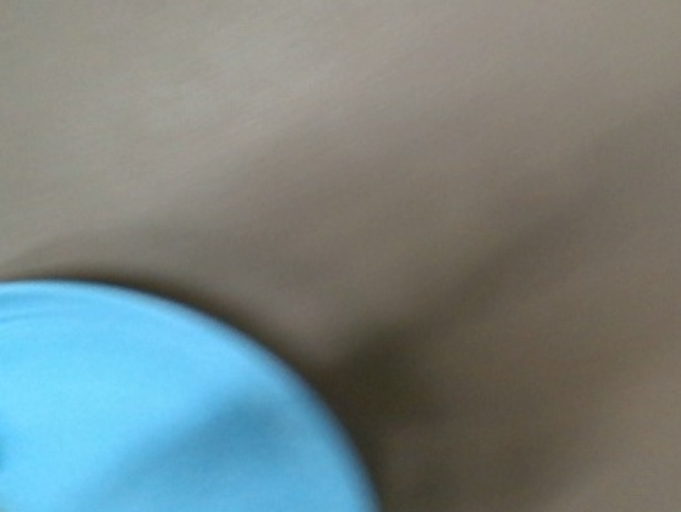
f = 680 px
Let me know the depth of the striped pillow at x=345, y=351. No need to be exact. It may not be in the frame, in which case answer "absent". absent
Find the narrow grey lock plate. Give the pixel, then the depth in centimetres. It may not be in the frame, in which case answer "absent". absent
How far does the blue plate at x=126, y=427 lie from the point of view of this shot? No need to be exact. It may not be in the frame, in which case answer "absent". It's about 23 cm away.
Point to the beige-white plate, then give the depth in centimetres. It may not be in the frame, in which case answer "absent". absent
Depth estimate for the surface at x=254, y=149, please. No need to be exact. Close to 23 cm.
